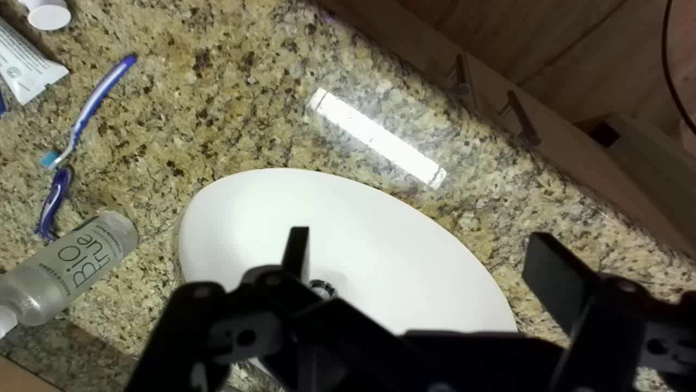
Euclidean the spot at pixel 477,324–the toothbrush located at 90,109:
0.442 meters
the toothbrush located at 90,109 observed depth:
0.388 meters
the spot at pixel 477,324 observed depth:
0.413 meters
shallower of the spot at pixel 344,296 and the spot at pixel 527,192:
The spot at pixel 527,192
